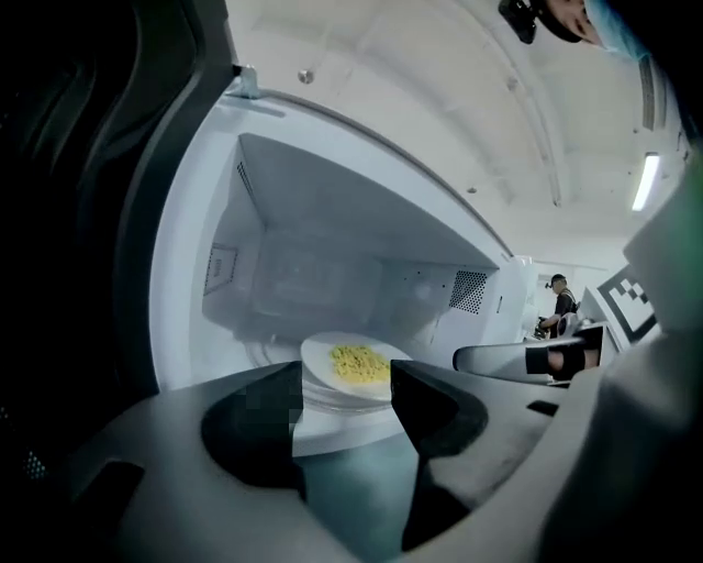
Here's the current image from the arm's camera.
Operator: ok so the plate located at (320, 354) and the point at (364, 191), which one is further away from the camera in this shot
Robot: The plate located at (320, 354).
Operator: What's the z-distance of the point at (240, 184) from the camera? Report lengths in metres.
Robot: 0.087 metres.
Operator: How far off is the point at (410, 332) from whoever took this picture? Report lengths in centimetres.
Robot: 28.8 centimetres.
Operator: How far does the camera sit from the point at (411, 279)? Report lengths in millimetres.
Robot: 311 millimetres.
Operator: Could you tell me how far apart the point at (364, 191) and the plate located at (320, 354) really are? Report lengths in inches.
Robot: 7.1 inches.
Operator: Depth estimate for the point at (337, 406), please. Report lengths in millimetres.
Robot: 129 millimetres.
